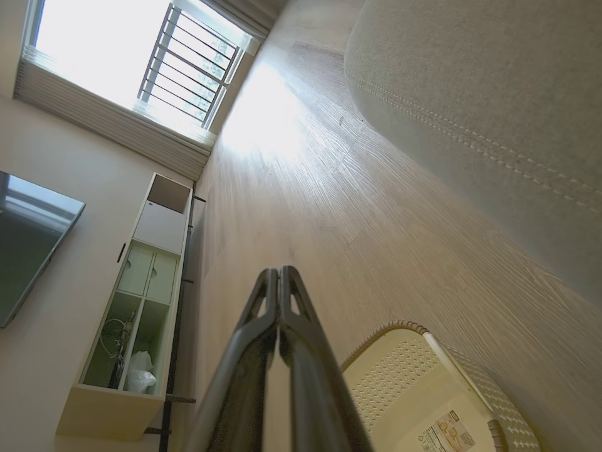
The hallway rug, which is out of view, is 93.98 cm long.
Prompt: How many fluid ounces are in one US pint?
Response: 16 US fluid ounces

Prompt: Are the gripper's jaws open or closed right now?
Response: Closed, or very nearly so.

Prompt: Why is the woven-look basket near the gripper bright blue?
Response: It isn't blue; it's cream or pale yellow.

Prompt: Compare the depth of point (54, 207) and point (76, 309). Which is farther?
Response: point (54, 207)

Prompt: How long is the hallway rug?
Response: 93.98 cm

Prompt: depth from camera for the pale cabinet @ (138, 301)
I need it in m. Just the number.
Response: 1.49

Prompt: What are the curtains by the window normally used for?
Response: They are normally used to block light and give privacy.

